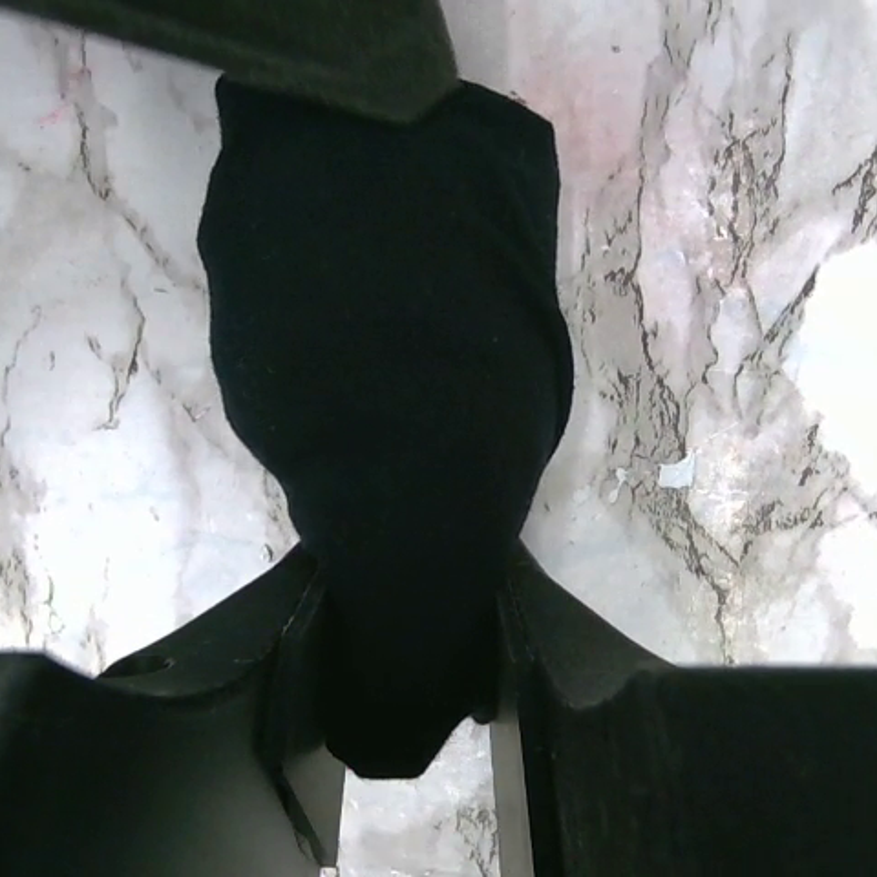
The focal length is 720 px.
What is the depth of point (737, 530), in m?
0.147
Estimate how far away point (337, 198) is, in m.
0.099
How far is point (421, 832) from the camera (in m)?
0.164
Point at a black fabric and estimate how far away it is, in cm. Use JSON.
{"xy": [390, 348], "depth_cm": 9.9}
